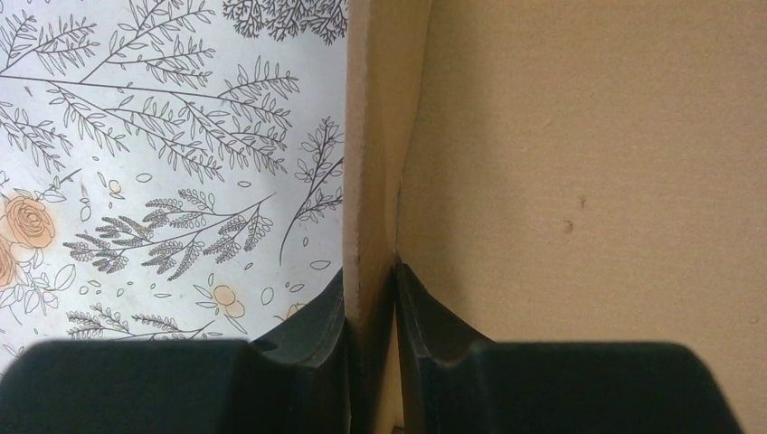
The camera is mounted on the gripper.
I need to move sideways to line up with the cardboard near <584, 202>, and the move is 0.07 m right.
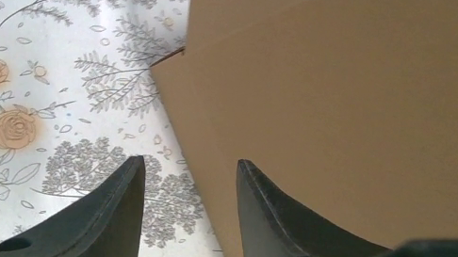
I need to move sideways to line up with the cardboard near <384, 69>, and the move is 0.08 m right.
